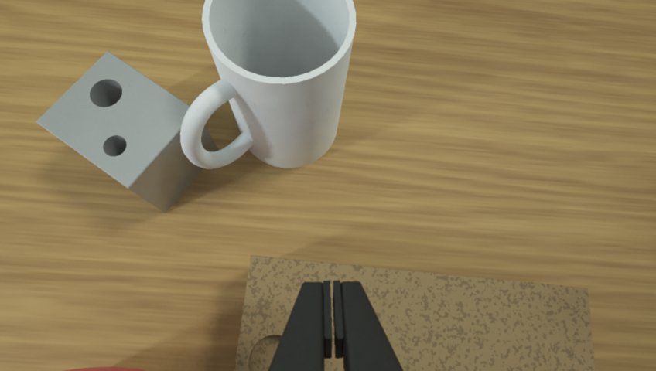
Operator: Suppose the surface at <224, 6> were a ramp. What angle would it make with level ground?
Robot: 90 degrees
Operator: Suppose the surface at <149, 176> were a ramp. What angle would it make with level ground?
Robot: 90 degrees
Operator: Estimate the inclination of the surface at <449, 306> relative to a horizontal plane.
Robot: 0 degrees
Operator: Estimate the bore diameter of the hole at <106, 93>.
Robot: 1.8 cm
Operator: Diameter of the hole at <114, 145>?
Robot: 1.2 cm
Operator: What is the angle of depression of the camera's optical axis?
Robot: 73 degrees
